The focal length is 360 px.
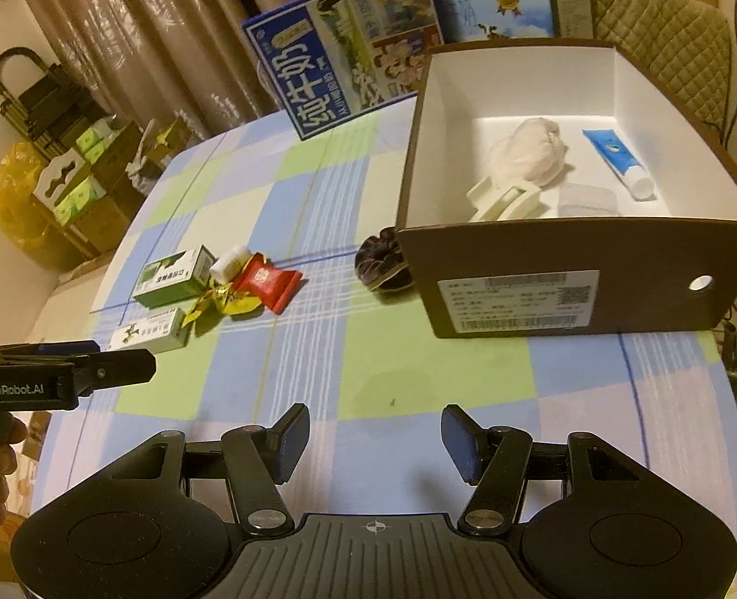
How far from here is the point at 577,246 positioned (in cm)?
17.9

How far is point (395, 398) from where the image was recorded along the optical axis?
27.0cm

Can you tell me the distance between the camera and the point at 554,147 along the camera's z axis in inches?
12.72

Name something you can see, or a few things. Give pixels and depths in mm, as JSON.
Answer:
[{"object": "tube", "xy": [616, 160], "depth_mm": 319}, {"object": "brown box", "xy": [574, 277], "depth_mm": 199}]

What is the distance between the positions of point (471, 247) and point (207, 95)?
1829mm

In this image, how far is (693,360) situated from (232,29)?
1745mm

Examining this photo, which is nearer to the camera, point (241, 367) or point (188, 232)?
point (241, 367)

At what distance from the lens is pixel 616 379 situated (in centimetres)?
22.0

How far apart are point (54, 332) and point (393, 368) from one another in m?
1.563

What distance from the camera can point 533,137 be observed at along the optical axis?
0.322m

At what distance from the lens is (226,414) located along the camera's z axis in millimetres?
308

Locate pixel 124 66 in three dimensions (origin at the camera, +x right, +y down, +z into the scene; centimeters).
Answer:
(-120.5, -118.0, 127.7)

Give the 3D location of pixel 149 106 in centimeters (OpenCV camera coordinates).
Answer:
(-111.2, -100.0, 147.2)

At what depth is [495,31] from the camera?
427mm

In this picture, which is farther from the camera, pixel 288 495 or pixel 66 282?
pixel 66 282

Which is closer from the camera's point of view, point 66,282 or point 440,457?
point 440,457

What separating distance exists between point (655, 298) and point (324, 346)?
265 mm

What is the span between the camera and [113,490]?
0.054 meters
